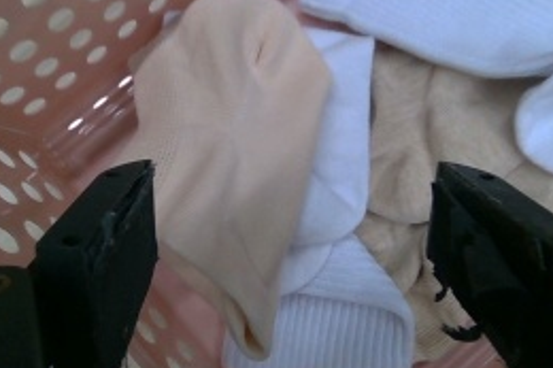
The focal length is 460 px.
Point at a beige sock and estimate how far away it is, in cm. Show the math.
Location: (230, 90)
Edge pixels: (127, 147), (305, 187)
Span in the image = √((305 − 127)² + (187 − 147)²) = 182 px
Real span ≈ 6.1 cm
Distance = focal length × real span / span in the image = 460 × 6.1 / 182 = 15.4 cm
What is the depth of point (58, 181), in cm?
18.0
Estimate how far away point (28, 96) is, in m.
0.163
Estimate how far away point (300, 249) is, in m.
0.166
